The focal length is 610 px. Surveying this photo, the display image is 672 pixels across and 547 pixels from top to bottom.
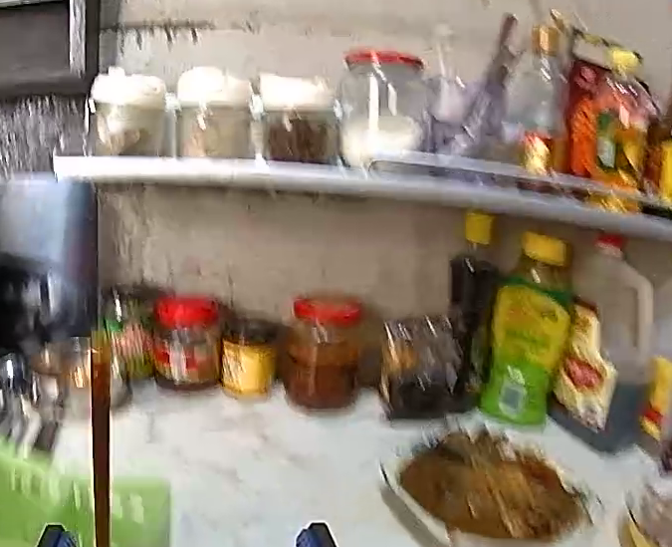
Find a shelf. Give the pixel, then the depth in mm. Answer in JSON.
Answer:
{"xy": [374, 178], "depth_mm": 626}

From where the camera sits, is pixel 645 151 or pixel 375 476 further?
pixel 645 151

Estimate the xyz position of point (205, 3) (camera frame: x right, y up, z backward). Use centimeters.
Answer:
(-14.0, 33.8, -69.8)

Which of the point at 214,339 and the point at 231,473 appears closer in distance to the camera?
the point at 231,473

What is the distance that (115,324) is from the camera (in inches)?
28.35

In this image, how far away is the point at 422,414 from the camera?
738 millimetres

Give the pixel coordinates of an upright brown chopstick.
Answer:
[103,447]

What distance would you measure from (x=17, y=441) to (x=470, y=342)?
546 millimetres

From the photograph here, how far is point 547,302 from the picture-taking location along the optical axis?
2.395ft

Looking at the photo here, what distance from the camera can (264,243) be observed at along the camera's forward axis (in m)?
0.771

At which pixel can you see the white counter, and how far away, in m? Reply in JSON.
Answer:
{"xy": [275, 477], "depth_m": 0.586}

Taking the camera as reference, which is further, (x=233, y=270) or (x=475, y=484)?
(x=233, y=270)

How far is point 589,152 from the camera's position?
26.89 inches

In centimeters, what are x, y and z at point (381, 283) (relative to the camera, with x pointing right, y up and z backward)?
(5.9, -1.2, -79.1)

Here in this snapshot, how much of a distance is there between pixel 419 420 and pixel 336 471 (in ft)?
0.538

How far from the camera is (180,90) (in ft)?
2.073

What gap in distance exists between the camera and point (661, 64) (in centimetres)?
73.6

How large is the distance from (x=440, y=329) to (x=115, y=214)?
43.1cm

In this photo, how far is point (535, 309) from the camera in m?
0.735

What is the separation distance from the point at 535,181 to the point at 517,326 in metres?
0.184
